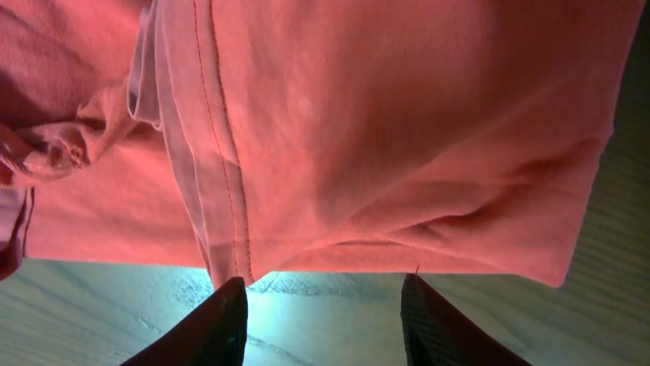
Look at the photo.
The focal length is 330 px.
Q1. What is the remaining forward travel for the fingers to reach the cloth seen at (387, 131)? In m, please.
A1. 0.060 m

Q2. In the wrist camera image, what side-to-side and up-down translation aligns the tool tip with the cloth seen at (387, 131)? In m, please.
A2. right 0.027 m, up 0.033 m

